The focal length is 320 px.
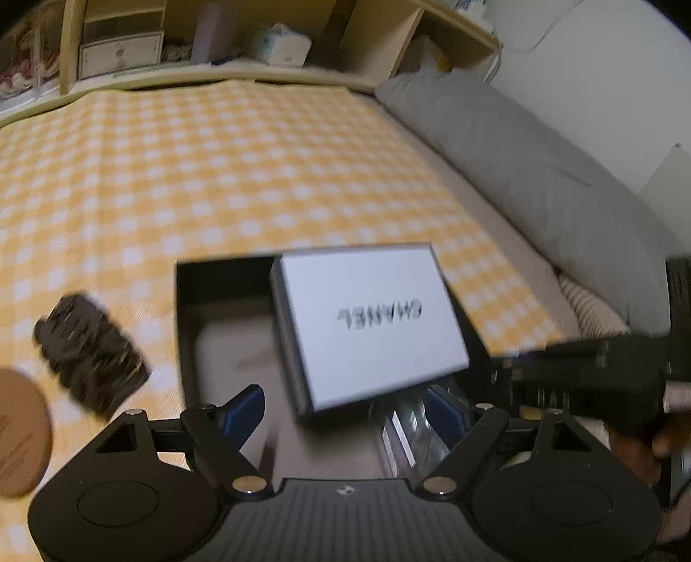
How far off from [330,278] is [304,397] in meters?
0.067

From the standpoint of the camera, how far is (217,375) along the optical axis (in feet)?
0.663

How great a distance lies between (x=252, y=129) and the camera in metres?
0.372

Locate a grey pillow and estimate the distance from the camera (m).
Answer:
[540, 182], 0.445 m

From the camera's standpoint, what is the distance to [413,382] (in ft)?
0.576

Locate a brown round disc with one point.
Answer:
(17, 432)

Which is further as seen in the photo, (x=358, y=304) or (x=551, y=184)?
(x=551, y=184)

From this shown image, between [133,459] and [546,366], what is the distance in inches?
7.49

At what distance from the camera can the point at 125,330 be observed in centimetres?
19.4

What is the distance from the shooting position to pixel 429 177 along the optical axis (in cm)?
47.1

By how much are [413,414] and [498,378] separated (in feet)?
0.226

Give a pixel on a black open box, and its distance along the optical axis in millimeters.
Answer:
(190,311), 218 millimeters

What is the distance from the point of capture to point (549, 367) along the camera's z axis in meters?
0.150

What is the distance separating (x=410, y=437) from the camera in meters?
0.211

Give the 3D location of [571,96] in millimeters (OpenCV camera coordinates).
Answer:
(587, -567, 527)

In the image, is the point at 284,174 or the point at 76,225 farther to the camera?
the point at 284,174

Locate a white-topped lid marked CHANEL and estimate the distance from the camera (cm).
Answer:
(367,320), 17.8 cm

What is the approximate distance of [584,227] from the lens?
0.409 metres

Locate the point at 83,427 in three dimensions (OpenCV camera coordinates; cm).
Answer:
(-16.9, 7.2, 14.7)

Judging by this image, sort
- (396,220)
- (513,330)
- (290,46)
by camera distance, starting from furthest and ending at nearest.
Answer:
(290,46) > (396,220) > (513,330)

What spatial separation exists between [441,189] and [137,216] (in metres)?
0.422
